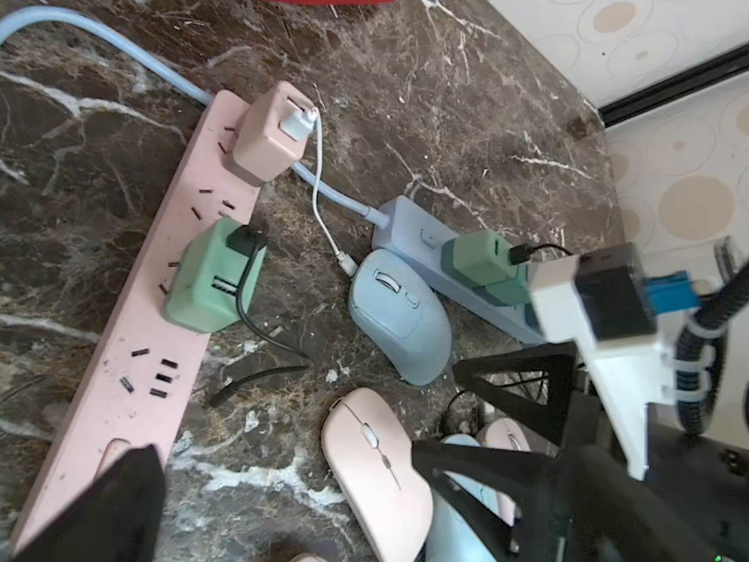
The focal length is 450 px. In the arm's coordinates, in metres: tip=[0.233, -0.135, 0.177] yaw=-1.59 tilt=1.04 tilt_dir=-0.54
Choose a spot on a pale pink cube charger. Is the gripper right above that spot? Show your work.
Pale pink cube charger: at (271, 141)
Where the gripper would land: (132, 436)
Gap right in the picture ≈ 0.025 m
Gap up in the picture ≈ 0.132 m
Picture right, in the arm's axes = (cos(yaw), sin(yaw)) = (cos(-1.59), sin(-1.59)) = (-0.019, -1.000)
Picture up, in the arm's axes = (-sin(yaw), cos(yaw)) = (1.000, -0.019)
Move = gap right * picture right + gap up * picture up = 0.025 * (-0.019, -1.000) + 0.132 * (1.000, -0.019) = (0.132, -0.028) m
Target = tip + move = (0.233, -0.135) + (0.132, -0.028) = (0.365, -0.163) m
Distance to move = sqrt(0.132^2 + (-0.028)^2) = 0.135 m
Lined up (within 0.02 m)? 0.135 >= 0.02, so no
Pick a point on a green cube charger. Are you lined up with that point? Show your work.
Green cube charger: at (211, 281)
Where the gripper would land: (132, 436)
Gap right in the picture ≈ 0.002 m
Gap up in the picture ≈ 0.058 m
Picture right, in the arm's axes = (cos(yaw), sin(yaw)) = (cos(-1.59), sin(-1.59)) = (-0.019, -1.000)
Picture up, in the arm's axes = (-sin(yaw), cos(yaw)) = (1.000, -0.019)
Move = gap right * picture right + gap up * picture up = 0.002 * (-0.019, -1.000) + 0.058 * (1.000, -0.019) = (0.058, -0.003) m
Target = tip + move = (0.233, -0.135) + (0.058, -0.003) = (0.291, -0.138) m
Distance to move = sqrt(0.058^2 + (-0.003)^2) = 0.058 m
Lined up (within 0.02 m)? 0.058 >= 0.02, so no
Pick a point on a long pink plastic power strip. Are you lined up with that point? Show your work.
Long pink plastic power strip: at (148, 367)
Where the gripper would land: (132, 436)
Gap right in the picture ≈ -0.006 m, after correcting for the viewing angle (in raw pixels, the point is right of the landing spot)
Gap up in the picture ≈ 0.028 m
Picture right, in the arm's axes = (cos(yaw), sin(yaw)) = (cos(-1.59), sin(-1.59)) = (-0.019, -1.000)
Picture up, in the arm's axes = (-sin(yaw), cos(yaw)) = (1.000, -0.019)
Move = gap right * picture right + gap up * picture up = -0.006 * (-0.019, -1.000) + 0.028 * (1.000, -0.019) = (0.028, 0.005) m
Target = tip + move = (0.233, -0.135) + (0.028, 0.005) = (0.261, -0.130) m
Distance to move = sqrt(0.028^2 + 0.005^2) = 0.028 m
Lined up (within 0.02 m)? 0.028 >= 0.02, so no
